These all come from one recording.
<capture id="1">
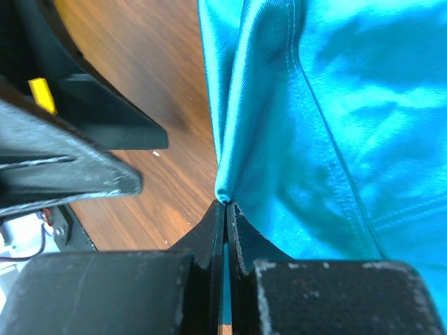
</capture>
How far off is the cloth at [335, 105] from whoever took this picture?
Its depth is about 5.4 inches.
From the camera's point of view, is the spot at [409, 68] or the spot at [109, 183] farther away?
The spot at [109, 183] is more distant.
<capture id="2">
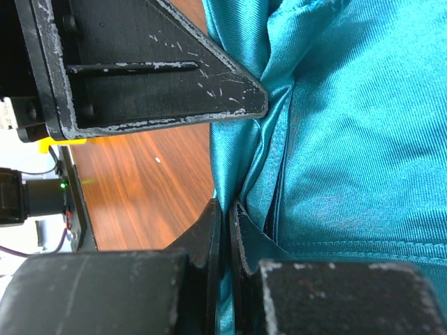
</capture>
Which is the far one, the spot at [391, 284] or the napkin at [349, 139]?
It would be the napkin at [349, 139].
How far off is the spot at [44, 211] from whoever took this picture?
I'd say 17.2 inches.
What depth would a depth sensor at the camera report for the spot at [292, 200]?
4.9 inches from the camera.
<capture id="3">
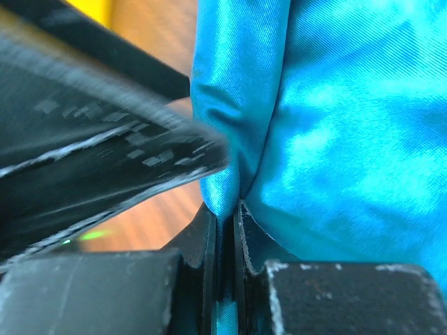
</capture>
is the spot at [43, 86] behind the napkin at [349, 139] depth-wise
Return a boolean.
False
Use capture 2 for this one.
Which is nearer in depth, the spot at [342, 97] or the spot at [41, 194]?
It looks like the spot at [342, 97] is nearer.
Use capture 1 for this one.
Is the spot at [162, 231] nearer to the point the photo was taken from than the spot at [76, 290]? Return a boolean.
False
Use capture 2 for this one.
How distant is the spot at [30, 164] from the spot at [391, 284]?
I get 34.8 inches.
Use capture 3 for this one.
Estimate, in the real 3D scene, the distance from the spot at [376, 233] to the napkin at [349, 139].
Around 1.4 inches, point to point.
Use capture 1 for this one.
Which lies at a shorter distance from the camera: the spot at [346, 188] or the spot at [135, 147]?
Pretty sure it's the spot at [346, 188].
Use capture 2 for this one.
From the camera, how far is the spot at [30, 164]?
I'd say 28.6 inches.
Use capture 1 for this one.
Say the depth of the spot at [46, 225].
19.9 inches from the camera.
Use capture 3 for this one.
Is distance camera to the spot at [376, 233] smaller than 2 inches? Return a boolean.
False
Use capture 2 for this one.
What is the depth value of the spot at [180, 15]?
The depth is 3.9 inches.
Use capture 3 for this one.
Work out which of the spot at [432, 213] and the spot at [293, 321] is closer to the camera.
The closer one is the spot at [293, 321].
